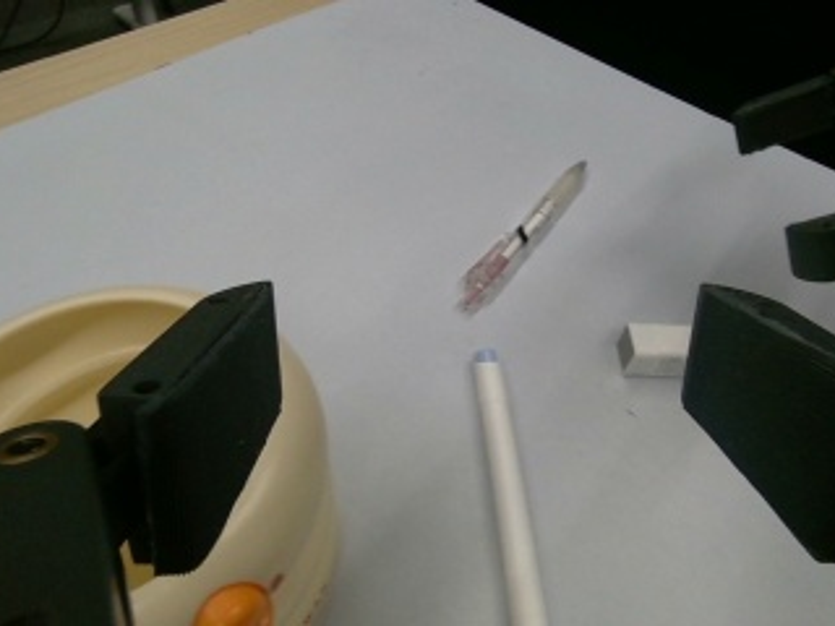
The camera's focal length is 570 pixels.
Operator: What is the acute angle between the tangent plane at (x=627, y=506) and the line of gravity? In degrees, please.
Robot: 90°
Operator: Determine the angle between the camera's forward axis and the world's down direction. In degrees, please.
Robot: 38°
